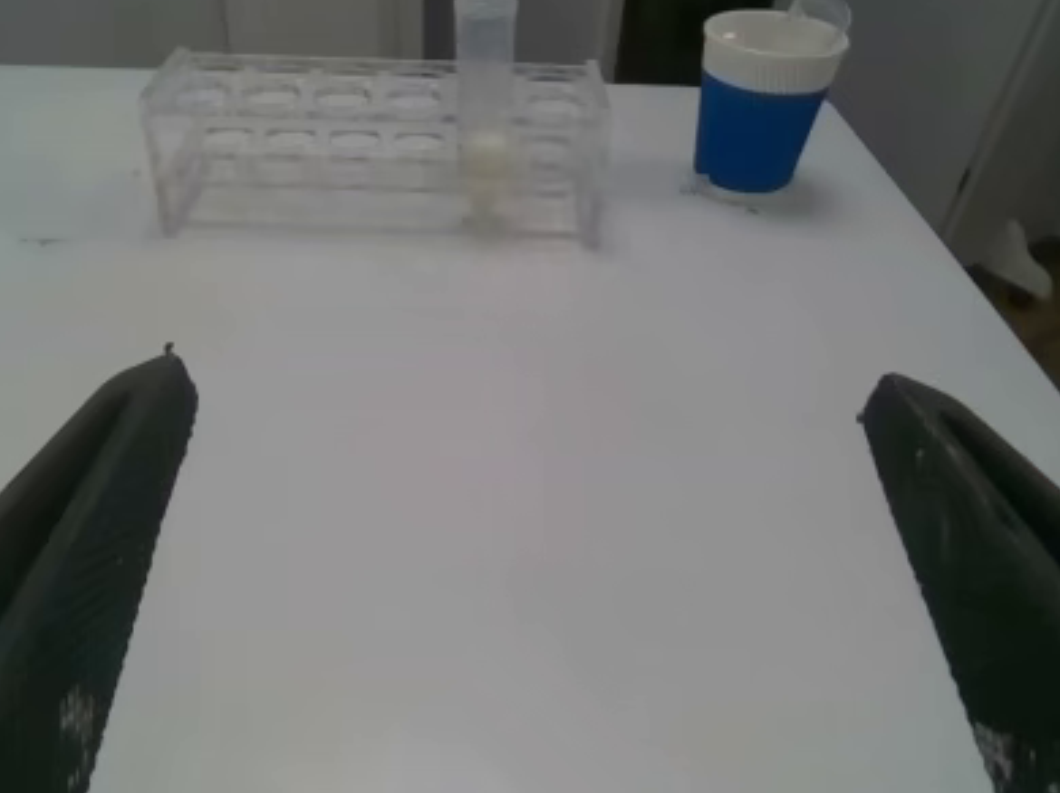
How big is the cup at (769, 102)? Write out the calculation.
Real span ≈ 10.1 cm
Edges: (763, 191), (777, 12)
Span in the image = √((777 - 763)² + (191 - 12)²) = 180 px
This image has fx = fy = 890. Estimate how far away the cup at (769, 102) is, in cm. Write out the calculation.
Distance from the camera = focal length × real span / span in the image = 890 × 10.1 / 180 = 49.9 cm
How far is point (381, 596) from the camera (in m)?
0.301
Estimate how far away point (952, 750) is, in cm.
26.3
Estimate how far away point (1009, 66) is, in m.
1.417
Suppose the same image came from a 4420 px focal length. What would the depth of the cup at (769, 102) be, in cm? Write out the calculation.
Distance from the camera = focal length × real span / span in the image = 4420 × 10.1 / 180 = 248.0 cm
